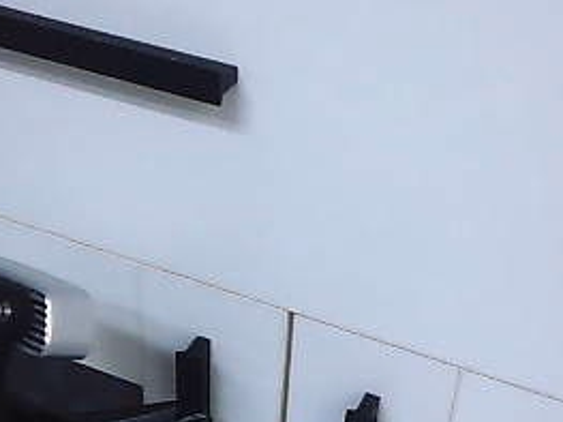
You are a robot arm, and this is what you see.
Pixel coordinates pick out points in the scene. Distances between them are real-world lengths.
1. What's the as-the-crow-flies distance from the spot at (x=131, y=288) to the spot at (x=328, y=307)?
That's roughly 9.2 centimetres.
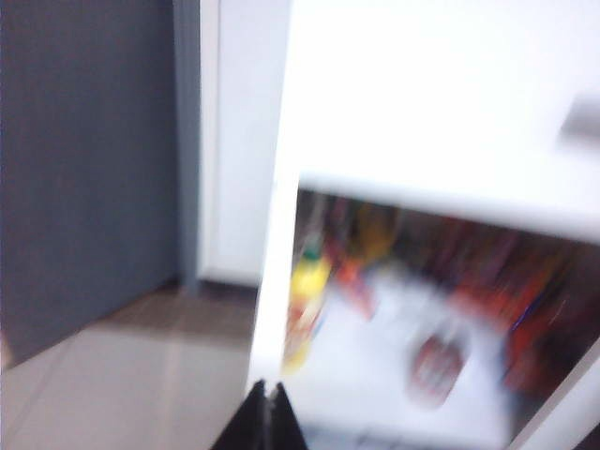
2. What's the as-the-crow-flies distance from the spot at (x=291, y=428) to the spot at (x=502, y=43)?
That's roughly 33.9 centimetres.
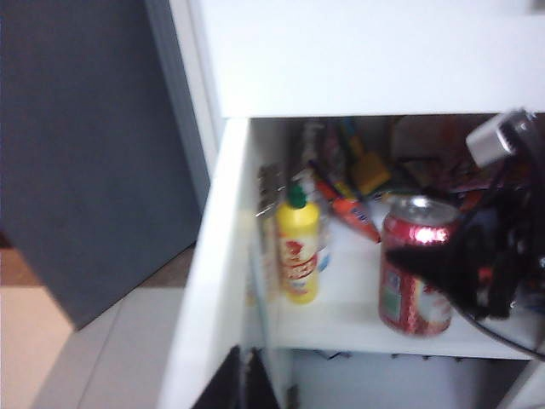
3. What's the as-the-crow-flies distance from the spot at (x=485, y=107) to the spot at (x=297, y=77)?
That's roughly 16.1 centimetres.
